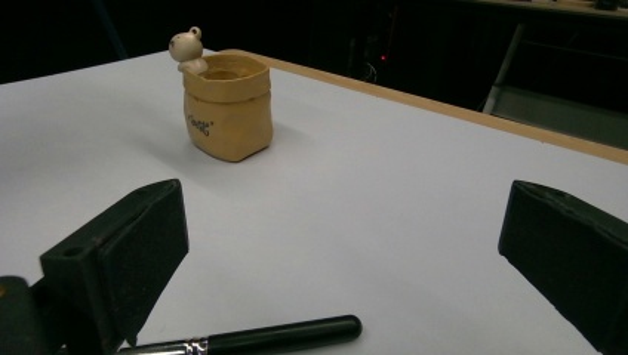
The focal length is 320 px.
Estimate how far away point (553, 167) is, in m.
0.303
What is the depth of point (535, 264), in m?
0.076
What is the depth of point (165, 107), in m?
0.385
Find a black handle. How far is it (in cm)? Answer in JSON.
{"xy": [308, 335], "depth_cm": 15.2}
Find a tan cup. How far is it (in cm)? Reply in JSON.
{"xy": [227, 92], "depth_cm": 25.5}
